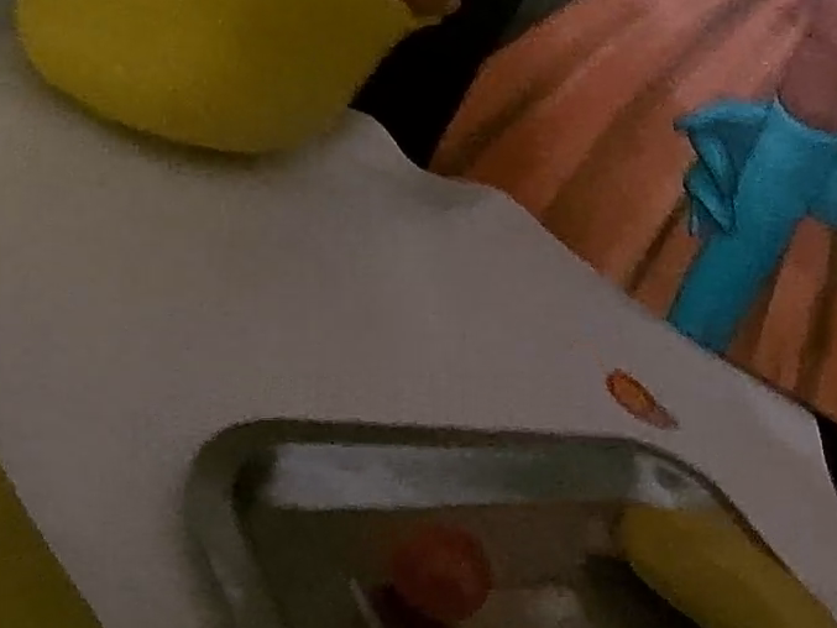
From the image, the width of the small red tomato at column 443, row 574 is estimated at 3 centimetres.
As far as I can tell, the yellow plastic bowl at column 189, row 43 is 32 centimetres from the camera.
Going straight from the small red tomato at column 443, row 574 to the metal tray at column 299, row 513 covers 4 centimetres.
